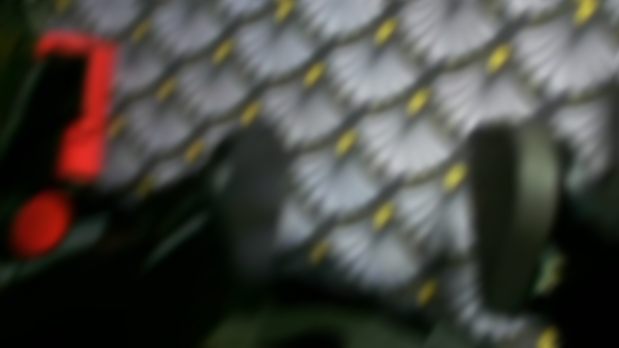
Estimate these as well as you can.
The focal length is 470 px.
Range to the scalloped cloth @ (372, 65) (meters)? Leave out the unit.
0.162
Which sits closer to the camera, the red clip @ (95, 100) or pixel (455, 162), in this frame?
pixel (455, 162)
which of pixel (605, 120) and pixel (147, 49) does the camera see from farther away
pixel (147, 49)
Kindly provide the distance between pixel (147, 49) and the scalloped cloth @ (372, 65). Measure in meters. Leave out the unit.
0.097
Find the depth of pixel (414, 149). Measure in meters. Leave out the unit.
0.155
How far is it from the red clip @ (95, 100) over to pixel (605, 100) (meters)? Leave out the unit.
0.190
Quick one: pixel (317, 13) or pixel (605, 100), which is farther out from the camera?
pixel (317, 13)
